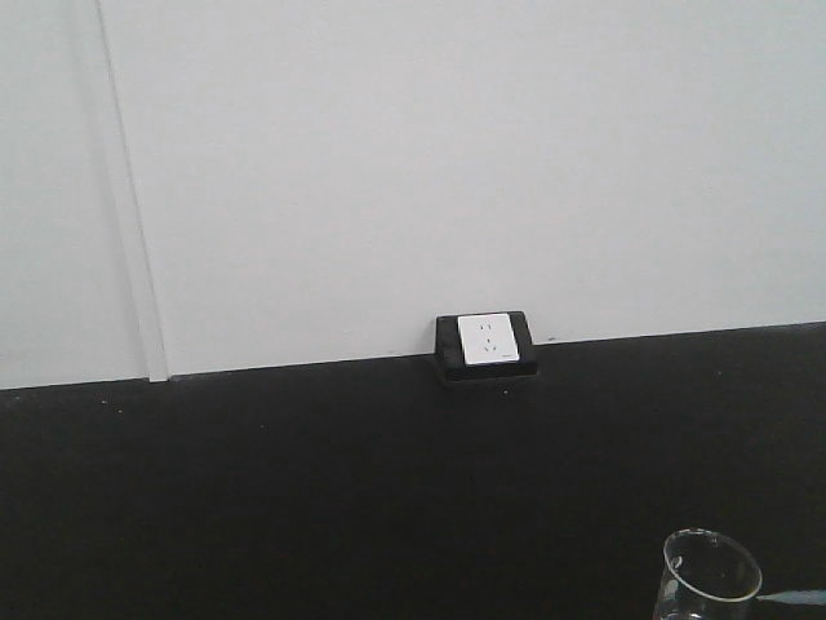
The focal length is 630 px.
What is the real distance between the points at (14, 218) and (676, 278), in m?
1.01
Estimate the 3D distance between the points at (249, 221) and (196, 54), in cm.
22.7
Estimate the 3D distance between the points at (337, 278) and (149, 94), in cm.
35.5
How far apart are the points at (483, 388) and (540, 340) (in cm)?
16.3
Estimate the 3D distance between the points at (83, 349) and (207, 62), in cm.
46.4
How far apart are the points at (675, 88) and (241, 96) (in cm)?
62.7
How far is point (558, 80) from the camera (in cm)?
90.8
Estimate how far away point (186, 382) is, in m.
0.99
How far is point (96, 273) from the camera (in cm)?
91.7
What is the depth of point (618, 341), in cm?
110.1
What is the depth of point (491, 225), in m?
0.98
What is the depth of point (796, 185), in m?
1.03
